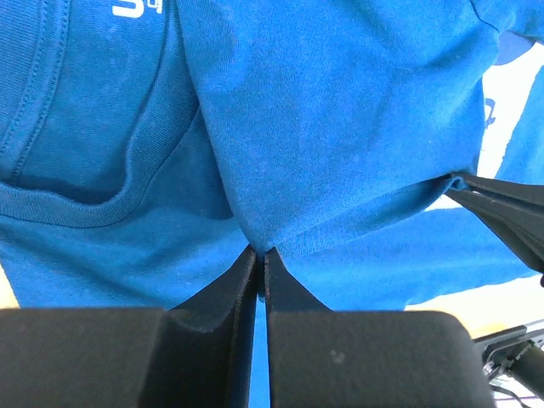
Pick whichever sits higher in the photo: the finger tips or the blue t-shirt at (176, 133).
the blue t-shirt at (176, 133)
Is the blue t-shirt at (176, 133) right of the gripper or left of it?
left
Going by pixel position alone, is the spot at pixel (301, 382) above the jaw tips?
no
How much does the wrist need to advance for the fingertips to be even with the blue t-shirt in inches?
1.8 inches
